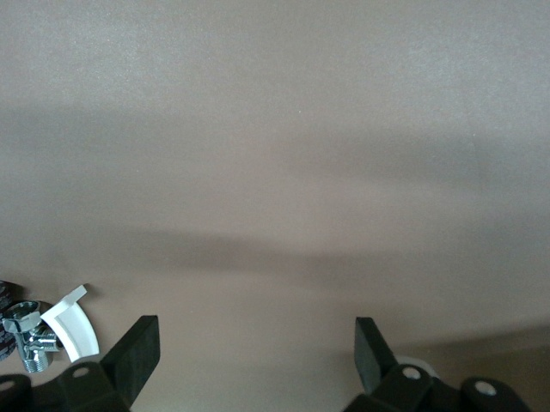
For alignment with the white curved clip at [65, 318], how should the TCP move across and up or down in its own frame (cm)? Shift 15.4cm to the left and 3.0cm down.
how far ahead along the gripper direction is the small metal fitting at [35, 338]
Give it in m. Still 0.095m.
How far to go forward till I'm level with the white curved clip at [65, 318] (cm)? Approximately 8.9cm.
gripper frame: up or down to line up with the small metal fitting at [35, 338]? It's down in the gripper's frame.
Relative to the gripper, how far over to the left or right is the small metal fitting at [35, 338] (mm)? 183mm to the left or so.
